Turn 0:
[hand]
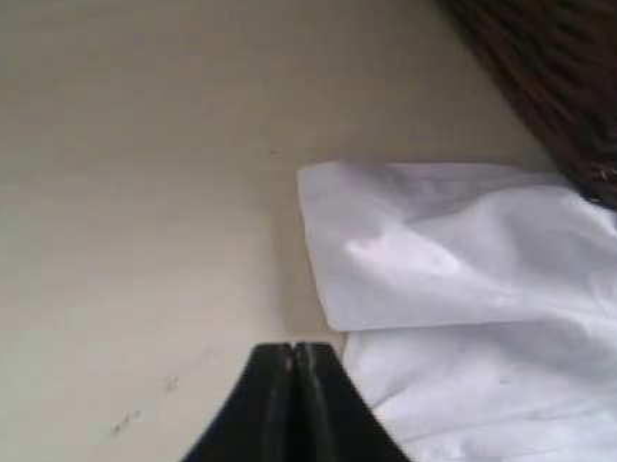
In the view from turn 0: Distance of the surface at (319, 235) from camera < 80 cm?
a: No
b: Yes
b
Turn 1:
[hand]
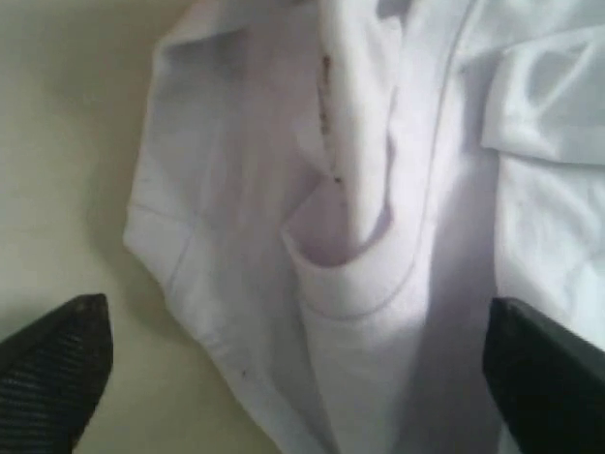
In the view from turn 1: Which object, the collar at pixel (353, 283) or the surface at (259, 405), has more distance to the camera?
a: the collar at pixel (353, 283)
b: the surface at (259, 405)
b
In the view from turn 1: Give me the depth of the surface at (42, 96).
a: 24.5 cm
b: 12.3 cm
b
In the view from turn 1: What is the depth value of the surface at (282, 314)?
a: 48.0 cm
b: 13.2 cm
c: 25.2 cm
b
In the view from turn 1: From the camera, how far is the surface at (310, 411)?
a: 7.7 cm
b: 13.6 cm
b
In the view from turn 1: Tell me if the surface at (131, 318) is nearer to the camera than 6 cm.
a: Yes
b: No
b
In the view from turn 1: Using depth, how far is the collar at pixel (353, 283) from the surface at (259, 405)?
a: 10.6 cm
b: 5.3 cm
b
